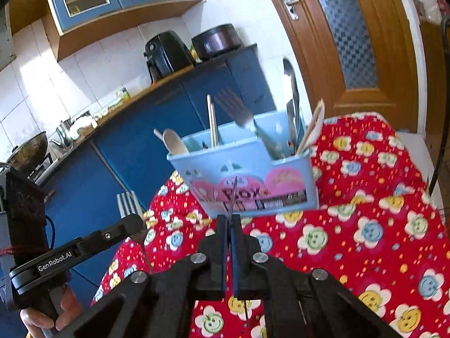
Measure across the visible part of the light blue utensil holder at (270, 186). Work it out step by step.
Physical size ≈ 14.1 cm
Edge pixels: (232, 122), (249, 216)
Size in pixels = √((249 − 232)² + (216 − 122)²) = 96 px
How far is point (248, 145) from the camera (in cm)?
21.2
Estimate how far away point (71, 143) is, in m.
0.741
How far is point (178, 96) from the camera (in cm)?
78.9
